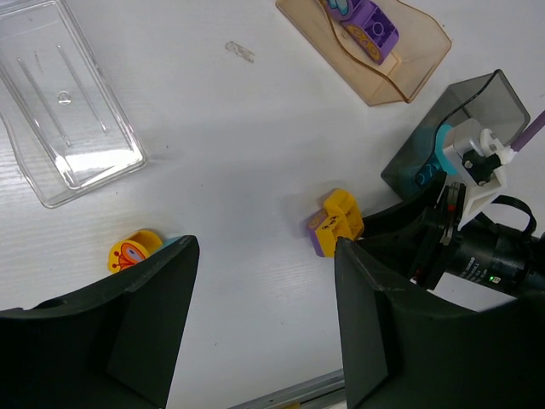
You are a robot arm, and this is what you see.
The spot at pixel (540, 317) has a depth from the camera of 0.033 meters.
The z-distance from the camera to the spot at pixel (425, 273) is 0.302 meters.
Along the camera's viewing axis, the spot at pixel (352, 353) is 0.104 meters out.
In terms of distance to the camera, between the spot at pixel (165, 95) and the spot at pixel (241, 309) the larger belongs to the spot at pixel (241, 309).
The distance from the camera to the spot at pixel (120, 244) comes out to 0.287 meters.
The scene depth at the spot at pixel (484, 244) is 0.280 meters.
